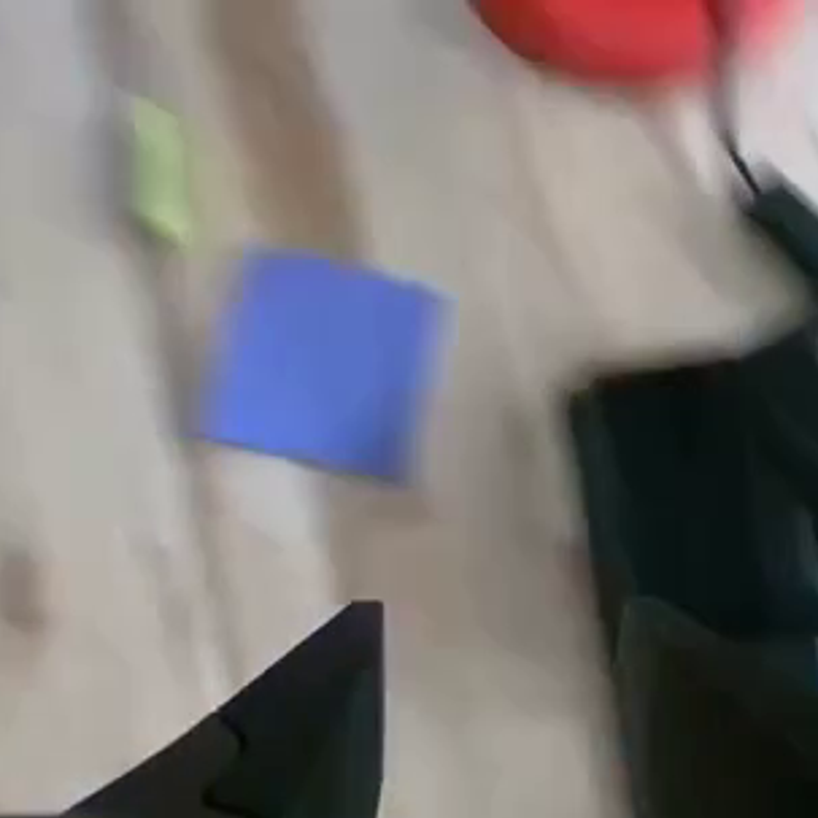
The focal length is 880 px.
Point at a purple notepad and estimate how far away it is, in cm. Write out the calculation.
Pixel: (322, 376)
Edge pixels: (223, 339), (428, 387)
Size in pixels = √((428 - 223)² + (387 - 339)²) = 211 px
Physical size ≈ 7.8 cm
Depth = focal length × physical size / size in pixels = 880 × 7.8 / 211 = 32.5 cm
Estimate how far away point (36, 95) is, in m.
0.327
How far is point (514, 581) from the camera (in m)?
0.329
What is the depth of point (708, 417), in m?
0.335
